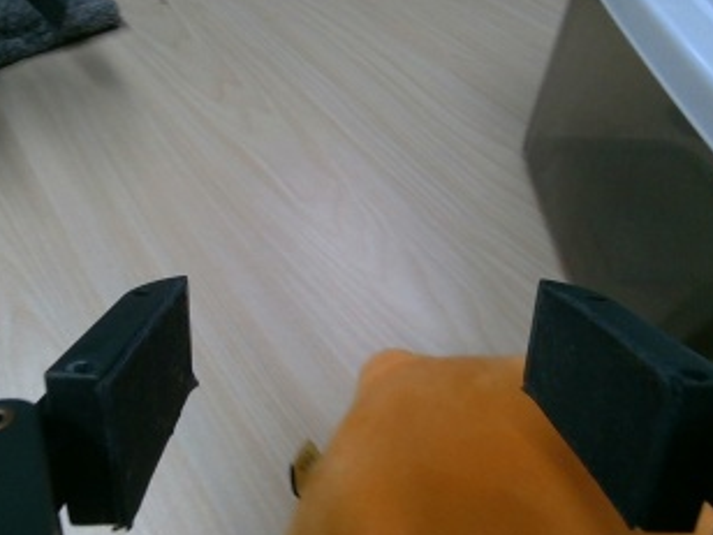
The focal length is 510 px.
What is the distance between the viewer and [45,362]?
220 millimetres

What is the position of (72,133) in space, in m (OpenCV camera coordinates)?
(-0.185, -0.088, 0.313)

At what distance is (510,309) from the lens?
0.874 feet

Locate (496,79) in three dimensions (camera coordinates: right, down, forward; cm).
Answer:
(10.5, -14.2, 39.1)

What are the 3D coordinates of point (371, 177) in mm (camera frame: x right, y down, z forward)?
(9, -56, 315)

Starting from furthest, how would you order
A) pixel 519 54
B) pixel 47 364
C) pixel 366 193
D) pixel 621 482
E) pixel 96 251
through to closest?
pixel 519 54, pixel 366 193, pixel 96 251, pixel 47 364, pixel 621 482

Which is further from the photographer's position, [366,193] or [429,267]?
[366,193]

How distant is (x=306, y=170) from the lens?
1.027ft

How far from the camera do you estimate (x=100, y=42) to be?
377 millimetres

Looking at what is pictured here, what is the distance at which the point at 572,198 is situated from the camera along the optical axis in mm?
276

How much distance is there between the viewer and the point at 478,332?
256 millimetres

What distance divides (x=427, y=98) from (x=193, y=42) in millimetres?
189

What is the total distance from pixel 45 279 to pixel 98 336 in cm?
21.3

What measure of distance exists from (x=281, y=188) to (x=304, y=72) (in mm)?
123

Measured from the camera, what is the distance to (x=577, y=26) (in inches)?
10.55

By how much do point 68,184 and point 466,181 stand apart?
242 mm

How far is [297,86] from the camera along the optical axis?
0.364 m

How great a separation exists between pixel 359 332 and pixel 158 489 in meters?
0.113

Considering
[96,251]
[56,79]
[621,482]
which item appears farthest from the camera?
[56,79]

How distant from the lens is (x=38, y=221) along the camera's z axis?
0.268 meters

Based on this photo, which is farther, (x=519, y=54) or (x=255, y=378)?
(x=519, y=54)

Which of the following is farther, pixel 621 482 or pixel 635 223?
pixel 635 223

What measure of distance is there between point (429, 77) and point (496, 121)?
0.064m
